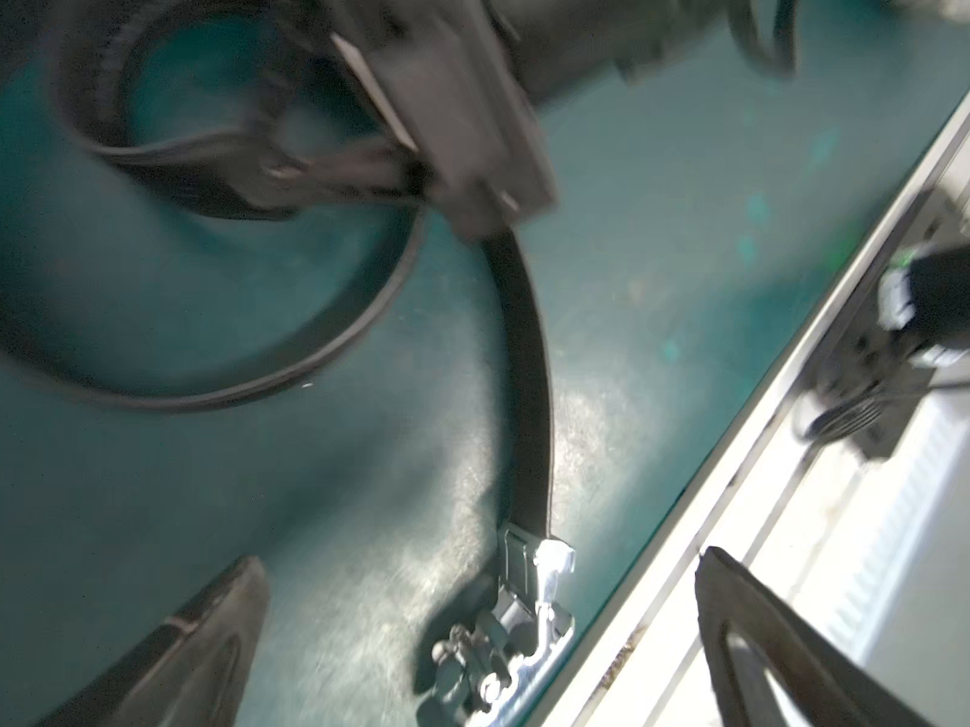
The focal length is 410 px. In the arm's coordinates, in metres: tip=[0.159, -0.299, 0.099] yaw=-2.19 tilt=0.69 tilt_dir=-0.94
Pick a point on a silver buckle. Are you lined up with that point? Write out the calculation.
Silver buckle: pixel (497, 662)
Going straight down, the gripper lands at: (416, 516)
Gap right in the picture ≈ -0.002 m
Gap up in the picture ≈ -0.002 m
Picture right, in the arm's axes = (cos(yaw), sin(yaw)) = (cos(-2.19), sin(-2.19)) = (-0.580, -0.814)
Picture up, in the arm's axes = (-sin(yaw), cos(yaw)) = (0.814, -0.580)
Move = gap right · picture right + gap up · picture up = -0.002 · (-0.580, -0.814) + (-0.002) · (0.814, -0.580) = (0.000, 0.003) m
Goal = tip + move = (0.159, -0.299) + (0.000, 0.003) = (0.159, -0.296) m
Distance to move = √(0.000² + 0.003²) = 0.003 m
Lined up (within 0.02 m)? 0.003 < 0.02, so yes
